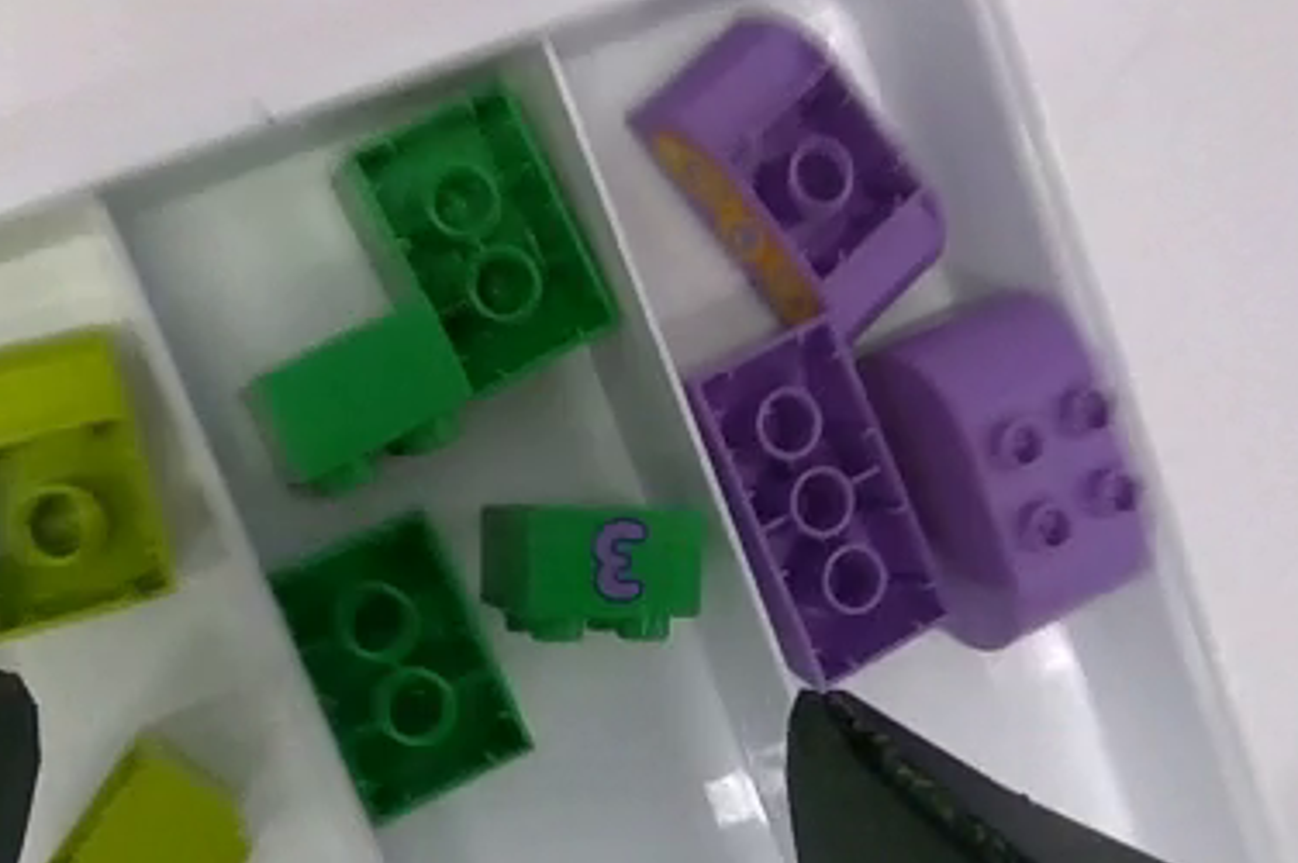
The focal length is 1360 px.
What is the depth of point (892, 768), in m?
0.117
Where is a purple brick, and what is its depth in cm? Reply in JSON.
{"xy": [806, 478], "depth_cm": 25.0}
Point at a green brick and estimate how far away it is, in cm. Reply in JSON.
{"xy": [391, 650], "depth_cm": 23.4}
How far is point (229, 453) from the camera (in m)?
0.246
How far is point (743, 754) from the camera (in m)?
0.273
